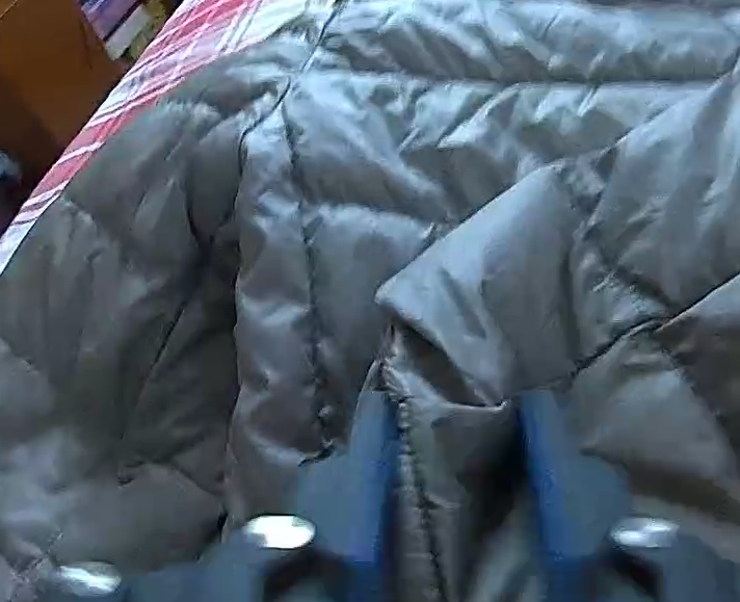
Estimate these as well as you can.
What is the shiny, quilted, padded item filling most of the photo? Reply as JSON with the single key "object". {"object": "puffer jacket"}
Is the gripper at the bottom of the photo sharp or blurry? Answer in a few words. Rather blurry
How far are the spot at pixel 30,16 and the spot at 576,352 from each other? 63.8 in
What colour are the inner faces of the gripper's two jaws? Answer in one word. Blue
